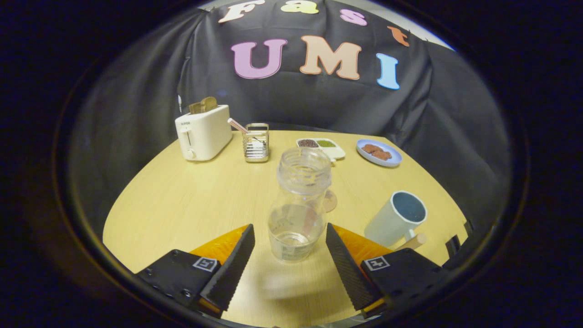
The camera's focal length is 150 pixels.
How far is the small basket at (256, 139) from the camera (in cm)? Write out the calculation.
Actual size ~ 6.7 cm
Edge pixels: (242, 142), (268, 142)
Size in pixels = 268 - 242 = 26 px
Depth = focal length * actual size / size in pixels = 150 * 6.7 / 26 = 38.7 cm
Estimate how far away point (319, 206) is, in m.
0.12
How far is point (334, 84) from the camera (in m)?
0.64
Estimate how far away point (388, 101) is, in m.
0.68
